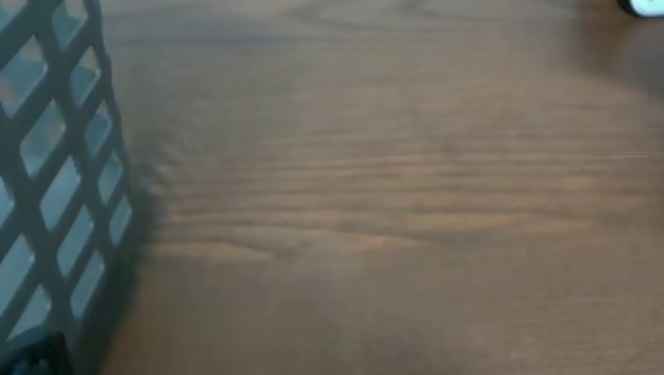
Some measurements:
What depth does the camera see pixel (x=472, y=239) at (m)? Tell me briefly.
The camera is separated from pixel (x=472, y=239) by 0.327 m.
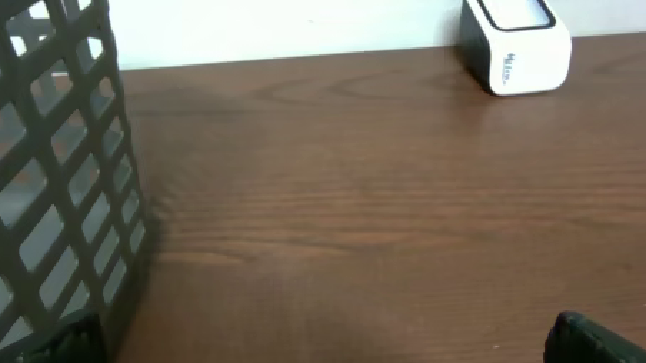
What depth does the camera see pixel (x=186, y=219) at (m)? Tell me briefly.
The camera is separated from pixel (x=186, y=219) by 0.360 m.
